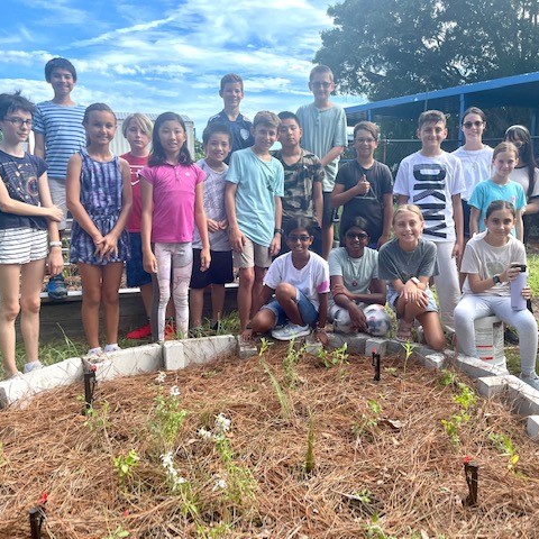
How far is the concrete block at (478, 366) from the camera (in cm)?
319.9
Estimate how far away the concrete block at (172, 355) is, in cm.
334.6
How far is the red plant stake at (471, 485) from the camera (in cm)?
193.7
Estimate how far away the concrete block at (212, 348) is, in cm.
348.6
